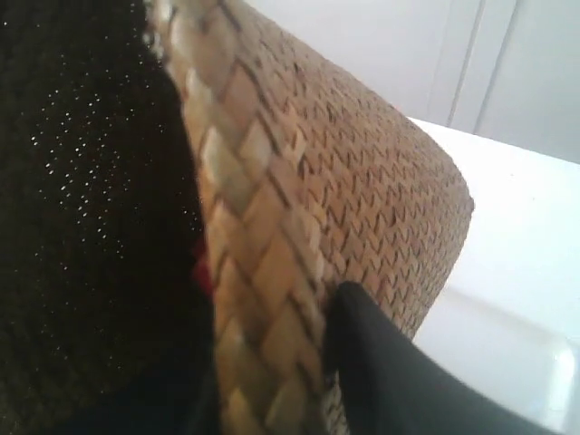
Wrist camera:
1. what depth is the tray at 536,371 at
I need it in centimetres. Format: JSON
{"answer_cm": 42.0}
2. Range to the spot at pixel 561,104? I need it in centimetres. Format: JSON
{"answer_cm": 54.6}
3. How far into the scene is the spot at pixel 471,405, counting from the camera? I need it in centimetres. Format: JSON
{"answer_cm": 6.8}
